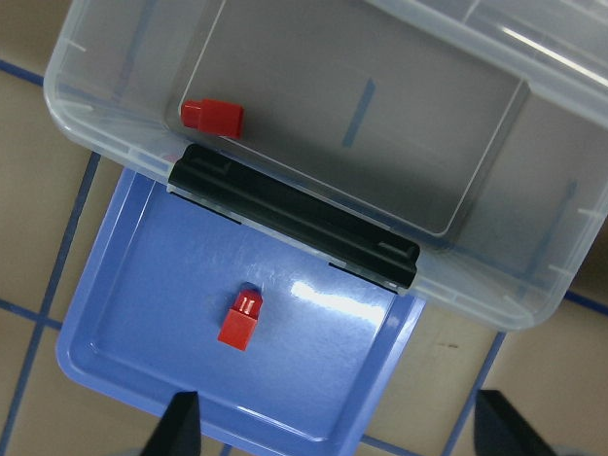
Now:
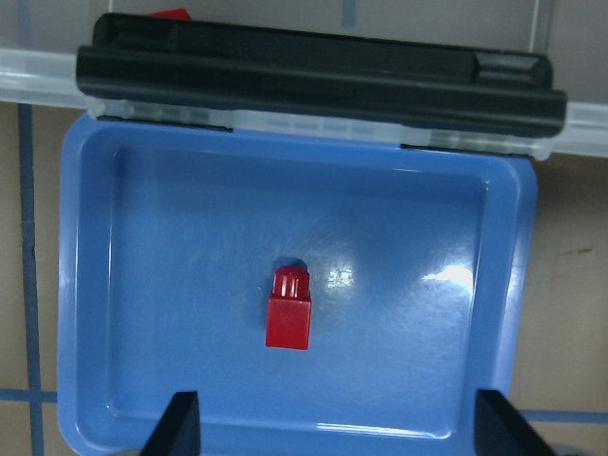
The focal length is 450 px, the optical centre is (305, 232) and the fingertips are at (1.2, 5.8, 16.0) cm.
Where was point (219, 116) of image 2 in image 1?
[236, 216]
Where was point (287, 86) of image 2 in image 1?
[277, 217]
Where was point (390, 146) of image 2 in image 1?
[323, 261]
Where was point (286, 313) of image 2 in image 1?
[237, 322]
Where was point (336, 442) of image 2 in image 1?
[243, 421]
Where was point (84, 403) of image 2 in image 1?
[77, 338]
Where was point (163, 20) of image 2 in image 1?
[223, 157]
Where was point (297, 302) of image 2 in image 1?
[247, 317]
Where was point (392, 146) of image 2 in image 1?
[324, 261]
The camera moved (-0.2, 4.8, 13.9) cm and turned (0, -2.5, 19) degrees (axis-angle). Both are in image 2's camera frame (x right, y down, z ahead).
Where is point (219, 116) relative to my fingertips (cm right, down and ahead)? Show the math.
Match in image 1: (236, 216)
Lens distortion: small
Without the rotation = (236, 216) rotated by (0, 2.5, -19) degrees = (254, 236)
Shift in y = 236 - 116 = 120 px
Pixels from centre = 236 - 232 = 4 px
Depth = (focal length * move down - pixels from centre * move ahead) / shift = (450 * 4.8 - 4 * 13.9) / 120 = (2160 - 55.6) / 120 = 2104.4 / 120 = 17.5 cm
Right of the camera = (x - centre x) * depth / focal length = (219 - 305) * 17.5 / 450 = -3.3 cm
Down from the camera = (y - centre y) * depth / focal length = (116 - 232) * 17.5 / 450 = -4.5 cm
From the fingertips = (right, down, depth) - fingertips = (-3.3, -4.5, 17.5) - (1.2, 5.8, 16.0) = (-4.5, -10.3, 1.5) cm
If I closed now, would that point be between the fingertips? no
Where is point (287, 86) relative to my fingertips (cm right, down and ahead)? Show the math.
Match in image 1: (277, 217)
Lens distortion: small
Without the rotation = (277, 217) rotated by (0, 2.5, -19) degrees = (293, 224)
Shift in y = 224 - 86 = 138 px
Pixels from centre = 224 - 232 = -8 px
Depth = (focal length * move down - pixels from centre * move ahead) / shift = (450 * 4.8 - (-8) * 13.9) / 138 = (2160 - (-111.2)) / 138 = 2271.2 / 138 = 16.5 cm
Right of the camera = (x - centre x) * depth / focal length = (287 - 305) * 16.5 / 450 = -0.7 cm
Down from the camera = (y - centre y) * depth / focal length = (86 - 232) * 16.5 / 450 = -5.4 cm
From the fingertips = (right, down, depth) - fingertips = (-0.7, -5.4, 16.5) - (1.2, 5.8, 16.0) = (-1.9, -11.2, 0.5) cm
If I closed now, would that point be between the fingertips? no
